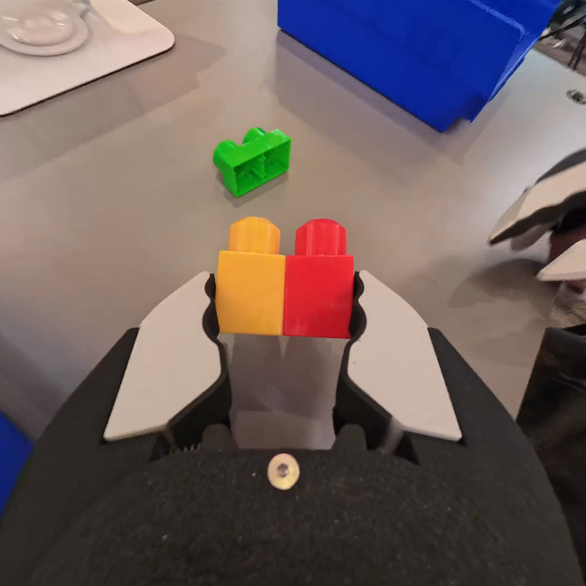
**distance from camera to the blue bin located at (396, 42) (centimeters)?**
About 27.8 cm

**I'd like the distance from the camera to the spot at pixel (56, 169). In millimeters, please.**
About 213 mm

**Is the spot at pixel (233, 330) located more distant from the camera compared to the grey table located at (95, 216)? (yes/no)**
No

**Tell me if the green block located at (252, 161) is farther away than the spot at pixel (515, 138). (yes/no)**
No

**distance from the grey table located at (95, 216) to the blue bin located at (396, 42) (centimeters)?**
About 34.7 cm

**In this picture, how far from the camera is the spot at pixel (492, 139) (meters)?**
About 0.331 m

